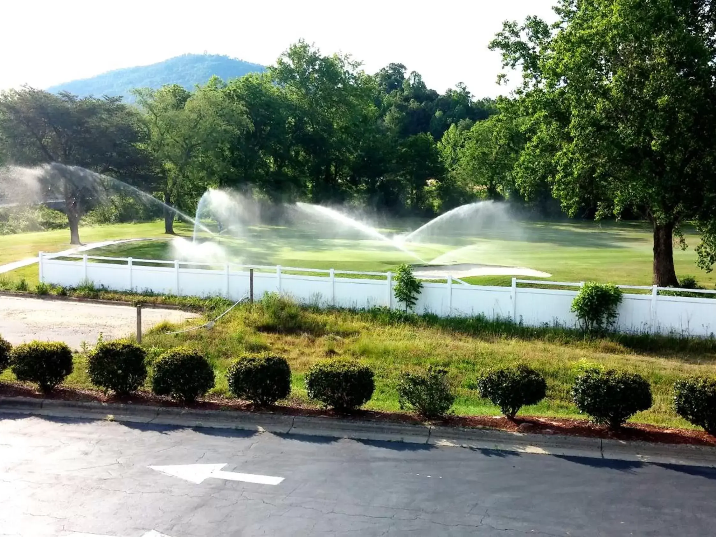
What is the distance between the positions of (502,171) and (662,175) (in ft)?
130

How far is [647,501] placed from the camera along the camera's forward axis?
772cm

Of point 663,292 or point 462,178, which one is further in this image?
point 462,178

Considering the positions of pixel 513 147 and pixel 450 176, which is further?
pixel 450 176

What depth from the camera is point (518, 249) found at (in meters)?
42.8

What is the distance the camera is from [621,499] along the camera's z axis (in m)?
7.76

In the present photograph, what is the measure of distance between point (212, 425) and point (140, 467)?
5.89 feet

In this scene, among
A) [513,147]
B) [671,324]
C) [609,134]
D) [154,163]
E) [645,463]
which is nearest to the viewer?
[645,463]

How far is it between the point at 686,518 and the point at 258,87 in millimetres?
58062

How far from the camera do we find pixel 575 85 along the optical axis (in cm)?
2249

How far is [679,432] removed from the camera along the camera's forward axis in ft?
32.6

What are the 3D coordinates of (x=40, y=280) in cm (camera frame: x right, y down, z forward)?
(-1168, 43, 2593)

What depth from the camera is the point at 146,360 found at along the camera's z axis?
1468 centimetres

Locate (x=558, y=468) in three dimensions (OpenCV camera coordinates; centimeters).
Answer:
(250, 250, 872)

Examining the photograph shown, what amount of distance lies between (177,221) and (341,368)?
170ft

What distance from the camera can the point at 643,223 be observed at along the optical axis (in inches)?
2773

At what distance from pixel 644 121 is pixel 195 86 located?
36.1 meters

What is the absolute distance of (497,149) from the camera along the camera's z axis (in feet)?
136

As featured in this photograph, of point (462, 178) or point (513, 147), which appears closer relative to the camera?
point (513, 147)

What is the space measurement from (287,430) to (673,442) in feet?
17.7

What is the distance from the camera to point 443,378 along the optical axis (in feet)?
35.7

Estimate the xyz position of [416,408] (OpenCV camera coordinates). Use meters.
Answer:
(0.91, 2.19, 10.89)

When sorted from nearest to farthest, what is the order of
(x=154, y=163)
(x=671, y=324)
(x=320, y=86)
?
(x=671, y=324)
(x=154, y=163)
(x=320, y=86)
